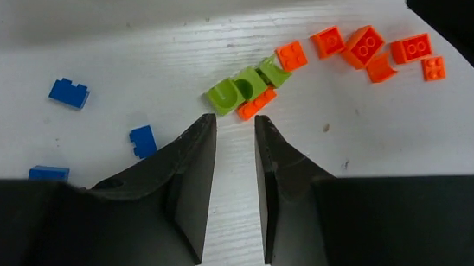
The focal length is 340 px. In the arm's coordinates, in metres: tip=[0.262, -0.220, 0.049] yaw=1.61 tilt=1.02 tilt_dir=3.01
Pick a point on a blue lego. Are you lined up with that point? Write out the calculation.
Blue lego: pixel (71, 95)
Spot straight below the gripper: (220, 122)
Gap right in the image ≈ -0.078 m
Gap up in the image ≈ 0.014 m
Image right, in the arm's axes = (cos(yaw), sin(yaw)) = (cos(1.61), sin(1.61)) = (-0.039, 0.999)
Image up, in the arm's axes = (-sin(yaw), cos(yaw)) = (-0.999, -0.039)
Move = gap right · image right + gap up · image up = -0.078 · (-0.039, 0.999) + 0.014 · (-0.999, -0.039) = (-0.011, -0.078) m
New position = tip + move = (0.262, -0.220) + (-0.011, -0.078) = (0.251, -0.298) m
Distance to move = √((-0.011)² + (-0.078)²) = 0.079 m
Lined up (within 0.02 m)? 0.079 ≥ 0.02, so no
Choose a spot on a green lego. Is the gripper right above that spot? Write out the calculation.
Green lego: pixel (225, 97)
Spot straight below the gripper: (220, 122)
Gap right in the image ≈ 0.001 m
Gap up in the image ≈ 0.014 m
Image right, in the arm's axes = (cos(yaw), sin(yaw)) = (cos(1.61), sin(1.61)) = (-0.039, 0.999)
Image up, in the arm's axes = (-sin(yaw), cos(yaw)) = (-0.999, -0.039)
Move = gap right · image right + gap up · image up = 0.001 · (-0.039, 0.999) + 0.014 · (-0.999, -0.039) = (-0.014, 0.000) m
New position = tip + move = (0.262, -0.220) + (-0.014, 0.000) = (0.248, -0.220) m
Distance to move = √((-0.014)² + 0.000²) = 0.014 m
Lined up (within 0.02 m)? 0.014 < 0.02, so yes
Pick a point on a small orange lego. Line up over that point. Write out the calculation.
Small orange lego: pixel (291, 56)
Spot straight below the gripper: (220, 122)
Gap right in the image ≈ 0.043 m
Gap up in the image ≈ 0.039 m
Image right, in the arm's axes = (cos(yaw), sin(yaw)) = (cos(1.61), sin(1.61)) = (-0.039, 0.999)
Image up, in the arm's axes = (-sin(yaw), cos(yaw)) = (-0.999, -0.039)
Move = gap right · image right + gap up · image up = 0.043 · (-0.039, 0.999) + 0.039 · (-0.999, -0.039) = (-0.041, 0.041) m
New position = tip + move = (0.262, -0.220) + (-0.041, 0.041) = (0.221, -0.179) m
Distance to move = √((-0.041)² + 0.041²) = 0.058 m
Lined up before the move (within 0.02 m)? 0.058 ≥ 0.02, so no
